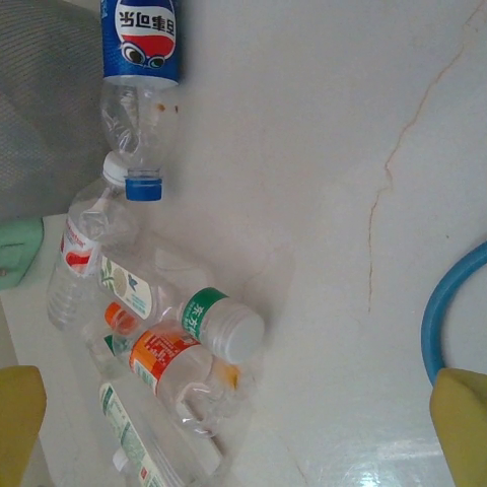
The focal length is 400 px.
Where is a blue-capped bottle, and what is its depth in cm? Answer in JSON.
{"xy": [138, 27], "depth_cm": 28.2}
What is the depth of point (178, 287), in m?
0.304
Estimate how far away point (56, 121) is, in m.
0.320
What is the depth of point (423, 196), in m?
0.204
